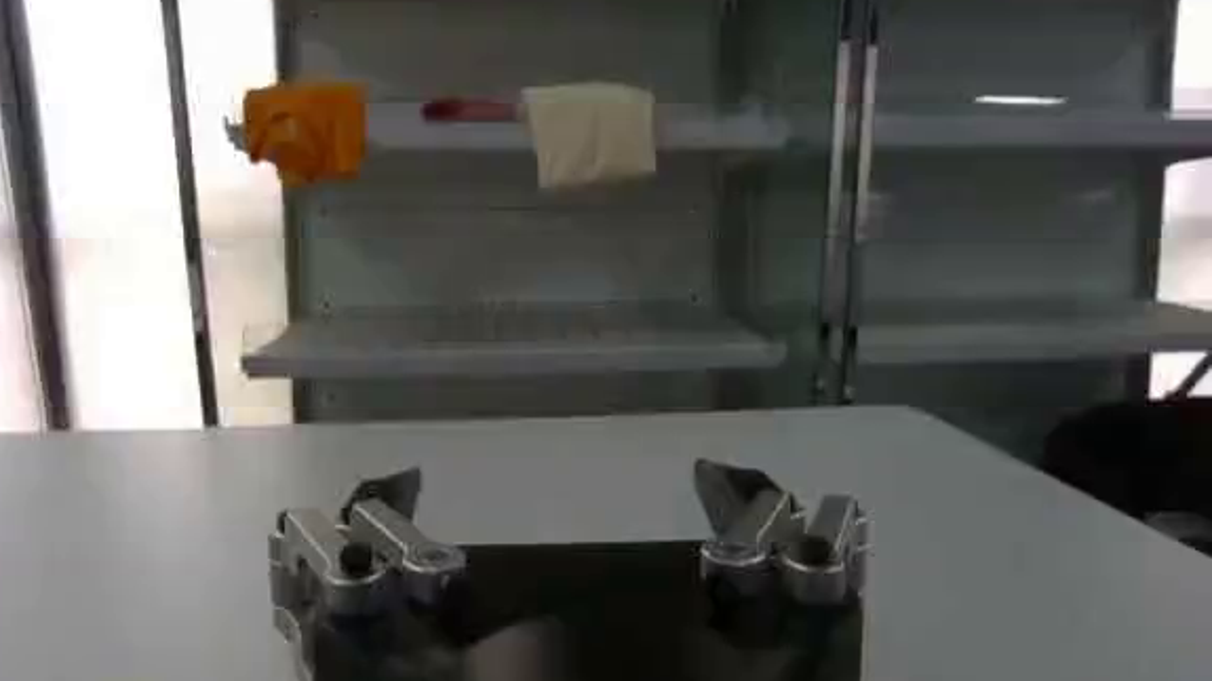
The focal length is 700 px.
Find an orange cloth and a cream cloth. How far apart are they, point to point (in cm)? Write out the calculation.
Orange cloth: at (300, 119), depth ≈ 106.4 cm
Cream cloth: at (591, 119), depth ≈ 110.4 cm
Offset across the image ≈ 44.7 cm
Depth offset = 110.4 - 106.4 = 4.0 cm
Total distance = √(offset across the image² + depth offset²) = √(44.7² + 4.0²) = 44.9 cm
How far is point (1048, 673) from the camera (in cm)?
29.1
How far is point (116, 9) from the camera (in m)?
1.594
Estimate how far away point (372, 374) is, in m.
1.126
